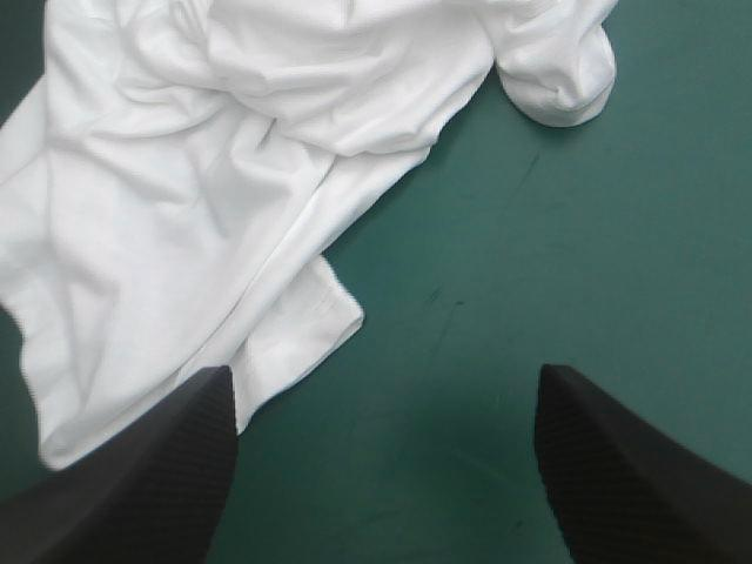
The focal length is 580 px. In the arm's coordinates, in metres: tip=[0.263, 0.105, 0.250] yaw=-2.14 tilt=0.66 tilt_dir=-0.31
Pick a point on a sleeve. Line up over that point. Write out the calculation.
Sleeve: pixel (565, 72)
Spot straight below the gripper: (441, 413)
Offset right in the image ≈ 0.065 m
Offset up in the image ≈ 0.162 m
Image right, in the arm's axes = (cos(yaw), sin(yaw)) = (cos(-2.14), sin(-2.14)) = (-0.539, -0.842)
Image up, in the arm's axes = (-sin(yaw), cos(yaw)) = (0.842, -0.539)
Move = offset right × image right + offset up × image up = 0.065 × (-0.539, -0.842) + 0.162 × (0.842, -0.539) = (0.101, -0.142) m
Target = tip + move = (0.263, 0.105) + (0.101, -0.142) = (0.364, -0.037) m
Length of the move = √(0.101² + (-0.142)²) = 0.174 m
Already lined up (within 0.02 m)? 0.174 ≥ 0.02, so no
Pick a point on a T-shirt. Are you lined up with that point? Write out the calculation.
T-shirt: pixel (235, 176)
Spot straight below the gripper: (441, 413)
Offset right in the image ≈ -0.109 m
Offset up in the image ≈ 0.122 m
Image right, in the arm's axes = (cos(yaw), sin(yaw)) = (cos(-2.14), sin(-2.14)) = (-0.539, -0.842)
Image up, in the arm's axes = (-sin(yaw), cos(yaw)) = (0.842, -0.539)
Move = offset right × image right + offset up × image up = -0.109 × (-0.539, -0.842) + 0.122 × (0.842, -0.539) = (0.161, 0.026) m
Target = tip + move = (0.263, 0.105) + (0.161, 0.026) = (0.424, 0.131) m
Length of the move = √(0.161² + 0.026²) = 0.163 m
Lined up (within 0.02 m)? 0.163 ≥ 0.02, so no
